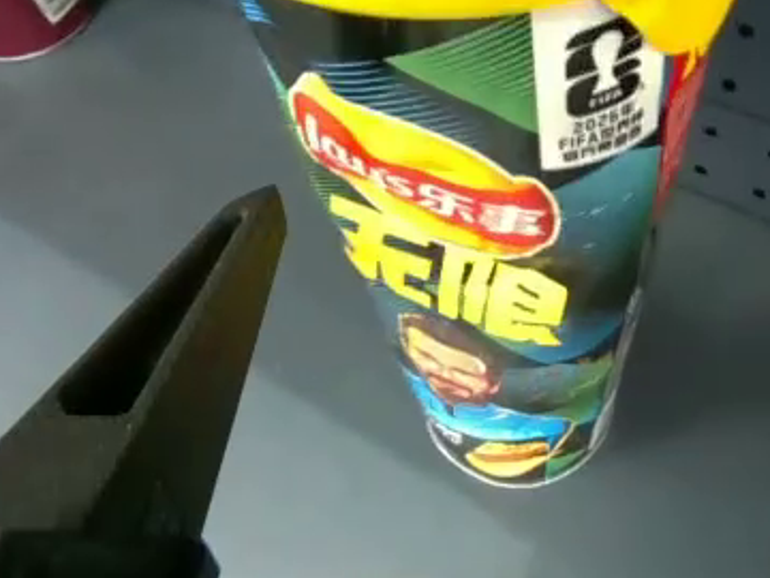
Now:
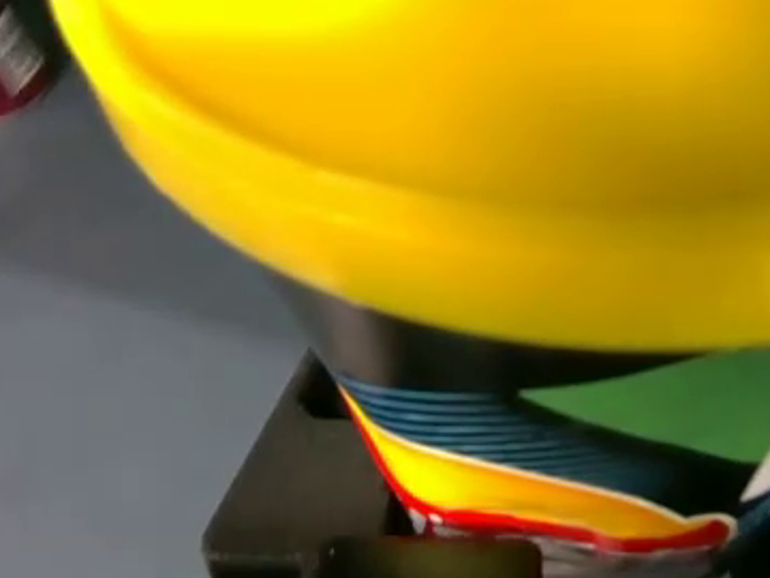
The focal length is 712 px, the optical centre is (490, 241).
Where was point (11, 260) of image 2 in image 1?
[9, 210]
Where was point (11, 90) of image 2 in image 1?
[45, 22]
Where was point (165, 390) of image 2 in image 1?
hidden
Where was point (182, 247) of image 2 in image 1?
[173, 225]
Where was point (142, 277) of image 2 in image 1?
[126, 253]
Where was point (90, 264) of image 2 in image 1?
[81, 228]
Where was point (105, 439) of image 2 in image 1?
hidden
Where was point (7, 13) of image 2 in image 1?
out of view
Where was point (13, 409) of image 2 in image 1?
out of view
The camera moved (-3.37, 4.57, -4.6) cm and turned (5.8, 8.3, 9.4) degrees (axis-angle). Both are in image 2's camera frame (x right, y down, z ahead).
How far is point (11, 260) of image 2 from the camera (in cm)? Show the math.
In image 1: (9, 210)
Lens distortion: small
Corrected for the turn = (9, 210) rotated by (-5.8, -8.3, -9.4) degrees = (-155, 381)
Parallax in x = -155 - 11 = -166 px
Pixels from centre = -155 - 490 = -645 px
Depth = (focal length · move right - pixels from centre · move ahead) / parallax = (712 · (-3.37) - (-645) · (-4.6)) / (-166) = (-2399.44 - 2967) / (-166) = -5366.44 / (-166) = 32.3 cm
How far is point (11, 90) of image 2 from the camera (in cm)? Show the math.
In image 1: (45, 22)
Lens distortion: small
Corrected for the turn = (45, 22) rotated by (-5.8, -8.3, -9.4) degrees = (-129, 169)
Parallax in x = -129 - 11 = -140 px
Pixels from centre = -129 - 490 = -619 px
Depth = (focal length · move right - pixels from centre · move ahead) / parallax = (712 · (-3.37) - (-619) · (-4.6)) / (-140) = (-2399.44 - 2847.4) / (-140) = -5246.84 / (-140) = 37.5 cm
